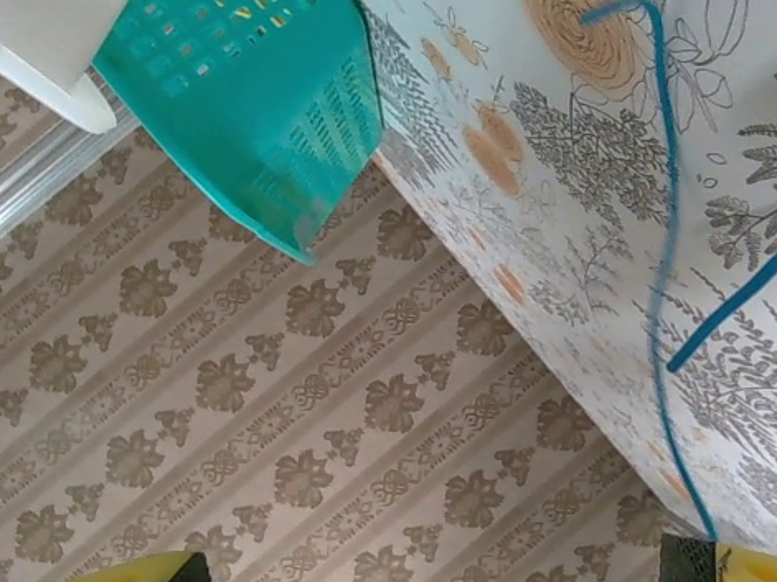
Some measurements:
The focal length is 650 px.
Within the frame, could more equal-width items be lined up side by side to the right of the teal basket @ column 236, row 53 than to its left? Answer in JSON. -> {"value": "yes"}
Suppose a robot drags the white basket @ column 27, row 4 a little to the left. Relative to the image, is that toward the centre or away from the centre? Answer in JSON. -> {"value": "away from the centre"}
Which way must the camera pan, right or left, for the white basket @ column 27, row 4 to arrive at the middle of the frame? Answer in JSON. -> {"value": "left"}
